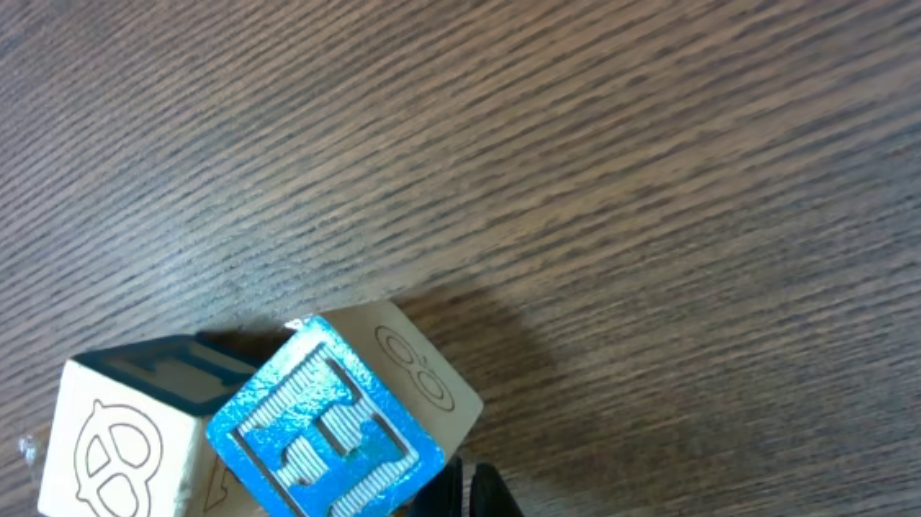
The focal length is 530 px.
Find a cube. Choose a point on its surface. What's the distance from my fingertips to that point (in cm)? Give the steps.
Where the fingertips would meet: at (463, 488), depth ≈ 9.5 cm
Cube: at (344, 426), depth ≈ 7.9 cm
Ahead = object depth − fingertip depth = 7.9 − 9.5 = -1.6 cm
Right of the fingertips ≈ -1.8 cm
Down from the fingertips ≈ -1.5 cm
Straight-line distance = √(ahead² + right² + down²) = √((-1.6)² + (-1.8)² + (-1.5)²) = 2.8 cm
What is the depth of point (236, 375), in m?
0.105
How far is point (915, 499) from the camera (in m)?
0.089
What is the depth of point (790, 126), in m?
0.089
